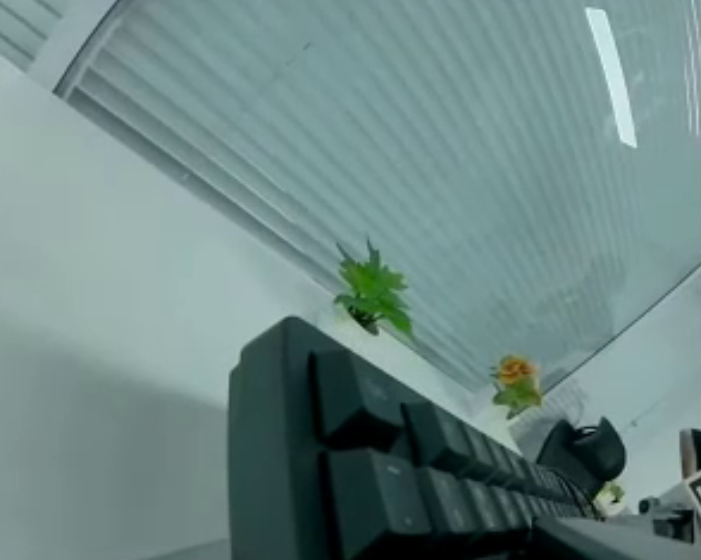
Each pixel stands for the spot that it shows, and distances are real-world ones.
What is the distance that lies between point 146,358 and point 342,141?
305mm

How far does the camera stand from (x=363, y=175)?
0.441 m

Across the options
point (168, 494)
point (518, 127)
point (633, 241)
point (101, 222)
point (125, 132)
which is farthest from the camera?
point (633, 241)

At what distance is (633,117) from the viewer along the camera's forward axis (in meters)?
0.447

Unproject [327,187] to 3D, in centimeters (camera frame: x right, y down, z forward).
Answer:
(-2.8, -11.2, 44.0)

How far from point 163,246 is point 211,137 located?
0.138 metres

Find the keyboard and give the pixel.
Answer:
(377, 534)

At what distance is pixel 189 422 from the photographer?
21.6 cm

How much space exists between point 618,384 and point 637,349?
199mm

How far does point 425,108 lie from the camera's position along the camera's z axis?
0.408 meters

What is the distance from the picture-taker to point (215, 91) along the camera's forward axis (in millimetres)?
353

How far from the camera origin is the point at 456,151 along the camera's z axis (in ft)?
1.461

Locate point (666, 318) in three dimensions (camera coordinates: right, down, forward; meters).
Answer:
(0.912, 0.077, 0.799)

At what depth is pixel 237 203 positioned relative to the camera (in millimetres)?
424

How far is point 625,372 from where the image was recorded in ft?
3.074

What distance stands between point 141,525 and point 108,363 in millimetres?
99

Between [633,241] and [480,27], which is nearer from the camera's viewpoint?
[480,27]

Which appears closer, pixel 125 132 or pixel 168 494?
pixel 168 494
